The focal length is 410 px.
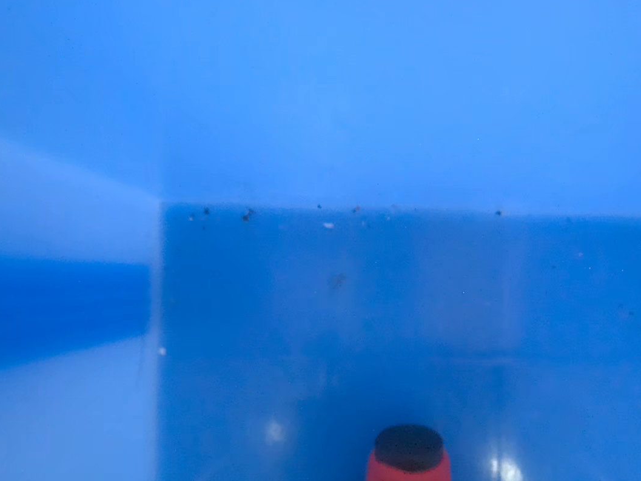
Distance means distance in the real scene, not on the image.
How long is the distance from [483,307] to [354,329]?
33 mm

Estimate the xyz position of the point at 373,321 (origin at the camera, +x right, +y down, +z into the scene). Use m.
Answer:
(0.014, 0.019, 0.101)

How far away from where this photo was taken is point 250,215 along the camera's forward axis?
0.11 m

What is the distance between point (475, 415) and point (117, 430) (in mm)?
82

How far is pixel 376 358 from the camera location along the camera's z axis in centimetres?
10.0

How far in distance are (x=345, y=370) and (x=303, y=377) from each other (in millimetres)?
11

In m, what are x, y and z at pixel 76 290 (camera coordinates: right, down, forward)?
(-0.044, 0.009, 0.087)

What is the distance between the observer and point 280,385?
0.343ft

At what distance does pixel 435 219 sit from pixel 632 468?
3.11 inches

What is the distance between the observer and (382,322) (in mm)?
101

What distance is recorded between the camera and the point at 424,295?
9.9cm

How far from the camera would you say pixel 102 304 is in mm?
93

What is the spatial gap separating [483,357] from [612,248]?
0.04m

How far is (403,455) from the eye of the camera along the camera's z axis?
0.258 ft

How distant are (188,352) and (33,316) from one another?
3.7cm

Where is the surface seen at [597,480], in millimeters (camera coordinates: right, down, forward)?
(71, 58, 88)

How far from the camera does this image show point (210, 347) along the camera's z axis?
10.8 cm

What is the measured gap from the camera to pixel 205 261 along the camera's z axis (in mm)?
110
